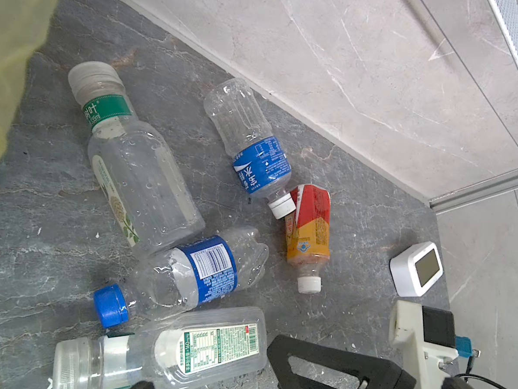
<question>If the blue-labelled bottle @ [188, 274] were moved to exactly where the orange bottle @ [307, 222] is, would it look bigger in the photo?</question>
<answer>no</answer>
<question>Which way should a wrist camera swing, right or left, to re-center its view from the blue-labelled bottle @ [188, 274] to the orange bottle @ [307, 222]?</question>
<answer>right</answer>
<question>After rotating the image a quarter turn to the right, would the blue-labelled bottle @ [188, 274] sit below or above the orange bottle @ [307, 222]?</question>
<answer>above</answer>
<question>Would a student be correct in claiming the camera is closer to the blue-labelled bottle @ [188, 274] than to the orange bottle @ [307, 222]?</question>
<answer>yes</answer>
